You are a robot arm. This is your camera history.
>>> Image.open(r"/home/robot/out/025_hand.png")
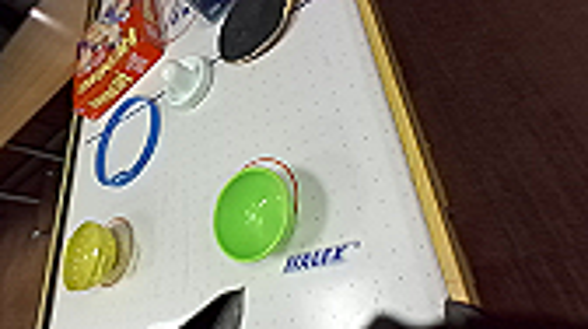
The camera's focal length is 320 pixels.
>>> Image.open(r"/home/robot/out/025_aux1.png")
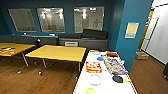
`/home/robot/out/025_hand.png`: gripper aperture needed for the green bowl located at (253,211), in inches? 4.3
